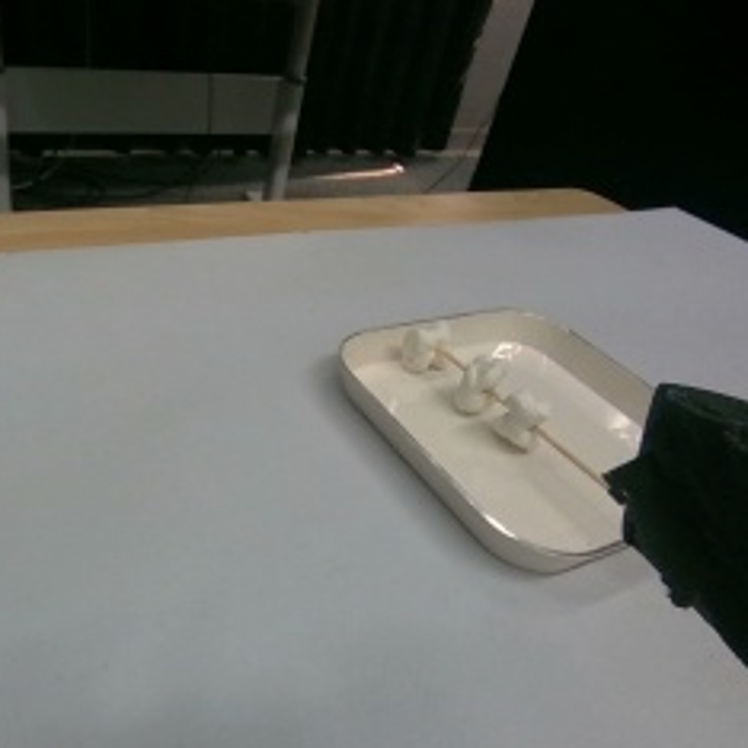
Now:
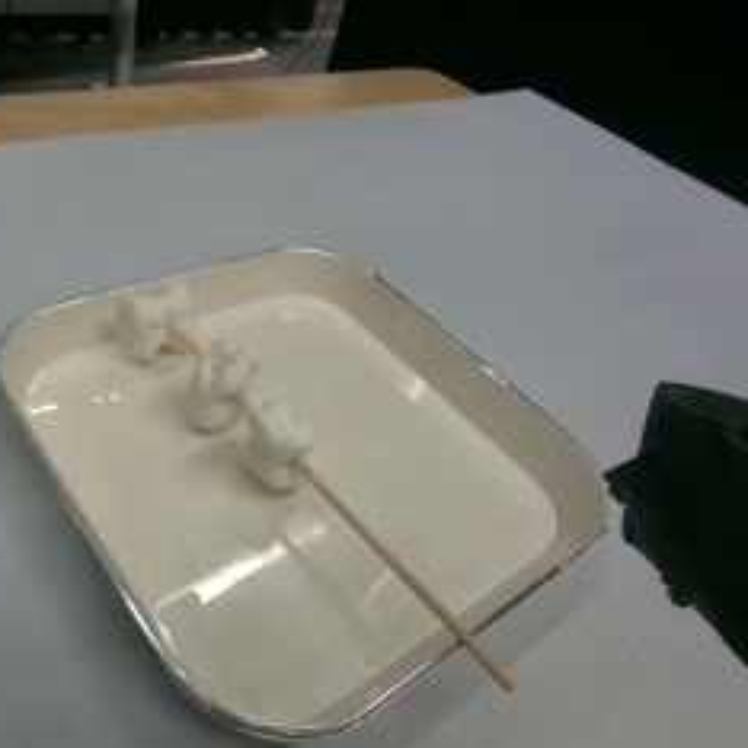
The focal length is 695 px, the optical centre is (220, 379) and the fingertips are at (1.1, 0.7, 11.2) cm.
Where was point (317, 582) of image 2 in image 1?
[549, 500]
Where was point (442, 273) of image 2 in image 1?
[614, 338]
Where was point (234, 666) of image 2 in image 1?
[515, 525]
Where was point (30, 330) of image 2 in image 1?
[356, 343]
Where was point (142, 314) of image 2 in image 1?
[424, 339]
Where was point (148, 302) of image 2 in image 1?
[426, 333]
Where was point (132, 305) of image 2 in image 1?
[418, 333]
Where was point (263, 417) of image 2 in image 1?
[516, 397]
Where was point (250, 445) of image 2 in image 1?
[504, 417]
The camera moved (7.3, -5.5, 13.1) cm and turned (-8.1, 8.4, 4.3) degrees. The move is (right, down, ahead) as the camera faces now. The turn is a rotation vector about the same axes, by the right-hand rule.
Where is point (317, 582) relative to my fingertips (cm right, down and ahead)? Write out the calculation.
In image 1: (549, 500)
Lens distortion: small
Corrected for the turn = (549, 500) rotated by (8.1, -8.4, -4.3) degrees = (432, 377)
Parallax in y = 377 - 582 = -205 px
Pixels from centre = 377 - 379 = -2 px
Depth = (focal length * move down - pixels from centre * move ahead) / parallax = (695 * (-5.5) - (-2) * 13.1) / (-205) = (-3822.5 - (-26.2)) / (-205) = -3796.3 / (-205) = 18.5 cm
Right of the camera = (x - centre x) * depth / focal length = (317 - 220) * 18.5 / 695 = 2.6 cm
Down from the camera = (y - centre y) * depth / focal length = (582 - 379) * 18.5 / 695 = 5.4 cm
Offset = (right, down, depth) - fingertips = (2.6, 5.4, 18.5) - (1.1, 0.7, 11.2) = (1.5, 4.7, 7.3) cm
If I closed now, would that point be between the fingertips? no
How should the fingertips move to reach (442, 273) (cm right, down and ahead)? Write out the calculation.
In image 1: (614, 338)
Lens distortion: small
Corrected for the turn = (614, 338) rotated by (8.1, -8.4, -4.3) degrees = (488, 219)
Parallax in y = 219 - 273 = -54 px
Pixels from centre = 219 - 379 = -160 px
Depth = (focal length * move down - pixels from centre * move ahead) / parallax = (695 * (-5.5) - (-160) * 13.1) / (-54) = (-3822.5 - (-2096)) / (-54) = -1726.5 / (-54) = 32.0 cm
Right of the camera = (x - centre x) * depth / focal length = (442 - 220) * 32.0 / 695 = 10.2 cm
Down from the camera = (y - centre y) * depth / focal length = (273 - 379) * 32.0 / 695 = -4.9 cm
Offset = (right, down, depth) - fingertips = (10.2, -4.9, 32.0) - (1.1, 0.7, 11.2) = (9.1, -5.6, 20.8) cm
If I closed now, would that point be between the fingertips? no
